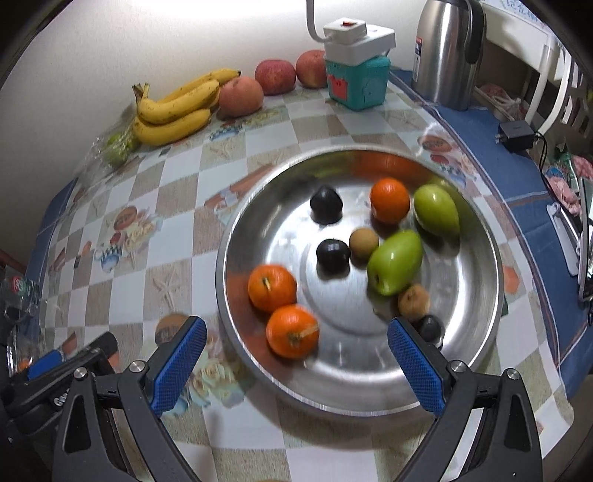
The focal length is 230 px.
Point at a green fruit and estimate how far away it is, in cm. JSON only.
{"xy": [394, 263], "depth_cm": 14.8}
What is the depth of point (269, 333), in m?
0.147
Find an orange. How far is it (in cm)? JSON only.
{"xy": [291, 328], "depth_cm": 14.1}
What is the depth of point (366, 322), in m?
0.166
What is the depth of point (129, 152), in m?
0.332
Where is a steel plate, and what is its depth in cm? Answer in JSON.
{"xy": [353, 377], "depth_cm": 14.8}
